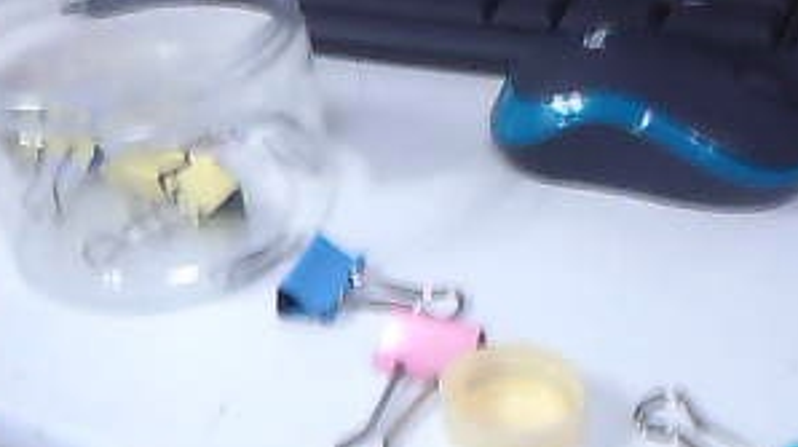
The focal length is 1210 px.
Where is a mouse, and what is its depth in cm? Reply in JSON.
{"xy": [668, 119], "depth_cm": 33.2}
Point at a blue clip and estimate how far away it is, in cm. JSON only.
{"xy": [328, 282], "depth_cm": 32.6}
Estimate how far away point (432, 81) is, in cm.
42.2
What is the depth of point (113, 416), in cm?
30.4
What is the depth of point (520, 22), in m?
0.410
